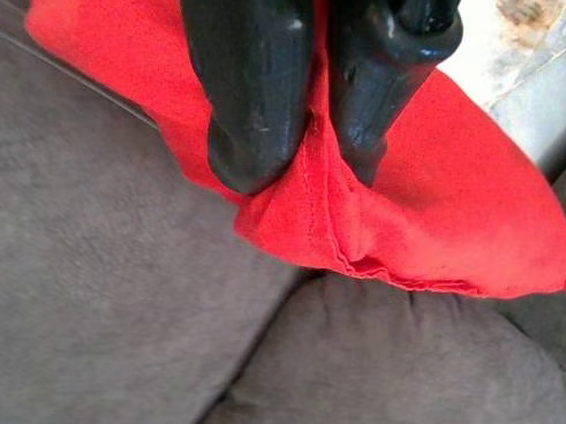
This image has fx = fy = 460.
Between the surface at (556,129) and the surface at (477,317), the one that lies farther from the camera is the surface at (556,129).
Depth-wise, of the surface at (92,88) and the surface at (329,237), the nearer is the surface at (329,237).
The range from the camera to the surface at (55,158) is twenty-four centimetres.
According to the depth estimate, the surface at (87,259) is twenty-six centimetres from the camera.
